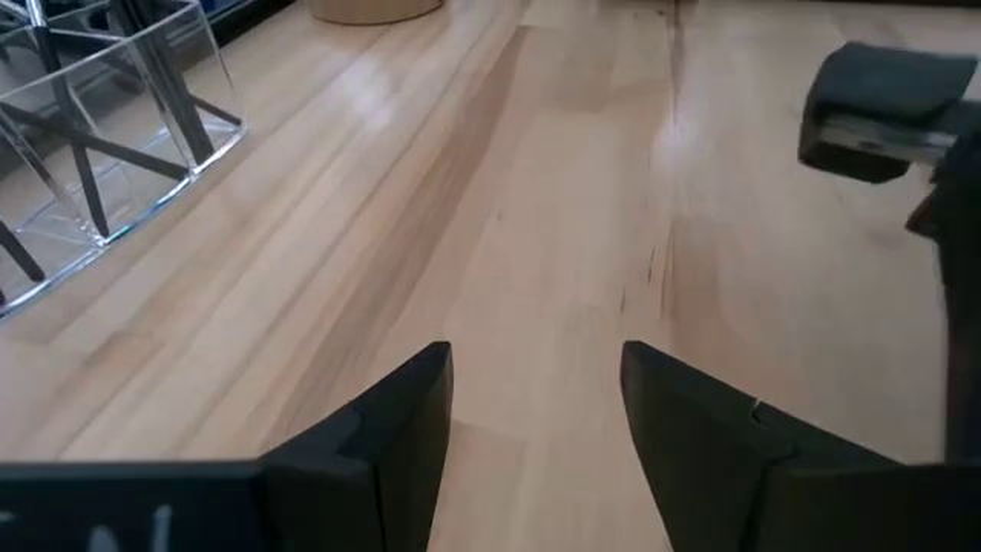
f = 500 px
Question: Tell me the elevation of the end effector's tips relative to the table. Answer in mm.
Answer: 71 mm

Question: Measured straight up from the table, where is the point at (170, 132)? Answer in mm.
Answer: 27 mm

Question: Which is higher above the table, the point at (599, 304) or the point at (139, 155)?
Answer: The point at (139, 155)

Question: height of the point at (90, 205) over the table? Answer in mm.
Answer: 15 mm

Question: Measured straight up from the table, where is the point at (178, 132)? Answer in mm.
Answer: 26 mm

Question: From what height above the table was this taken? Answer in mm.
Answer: 163 mm

